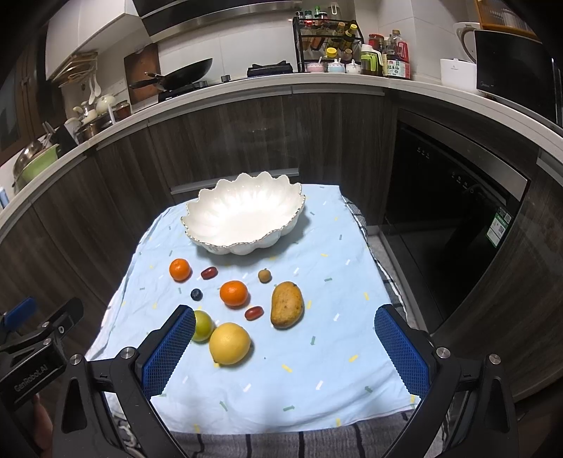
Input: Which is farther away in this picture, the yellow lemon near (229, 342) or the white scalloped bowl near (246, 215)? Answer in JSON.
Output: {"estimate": "white scalloped bowl"}
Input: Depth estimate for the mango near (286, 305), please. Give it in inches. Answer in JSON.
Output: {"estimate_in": 12.2}
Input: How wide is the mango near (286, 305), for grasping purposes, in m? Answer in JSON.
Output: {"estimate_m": 0.049}
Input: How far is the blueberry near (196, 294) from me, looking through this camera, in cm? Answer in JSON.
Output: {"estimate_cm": 36.0}
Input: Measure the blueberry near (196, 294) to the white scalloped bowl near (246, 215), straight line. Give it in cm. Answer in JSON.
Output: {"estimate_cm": 25.0}
